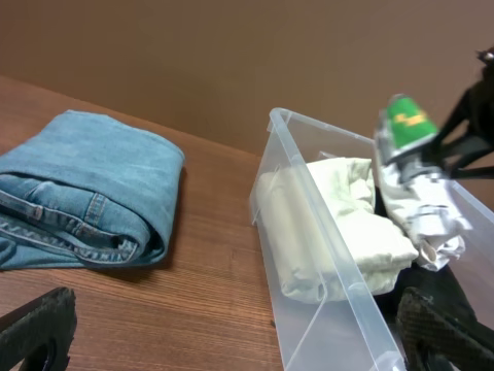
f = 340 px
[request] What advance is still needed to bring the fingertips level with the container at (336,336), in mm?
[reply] Looks like 79 millimetres.
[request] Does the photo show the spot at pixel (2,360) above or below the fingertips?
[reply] In the photo, the spot at pixel (2,360) is below the fingertips.
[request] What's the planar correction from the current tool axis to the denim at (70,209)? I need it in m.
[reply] To line the gripper up with the denim at (70,209) in its own frame, it should move 0.144 metres left and 0.069 metres down.
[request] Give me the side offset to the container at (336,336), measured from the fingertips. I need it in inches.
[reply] Approximately 2.4 inches right.
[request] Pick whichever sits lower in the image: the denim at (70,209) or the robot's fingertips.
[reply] In the image, the robot's fingertips appear lower than the denim at (70,209).
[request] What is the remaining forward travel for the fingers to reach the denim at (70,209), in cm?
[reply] Still 17.3 centimetres.
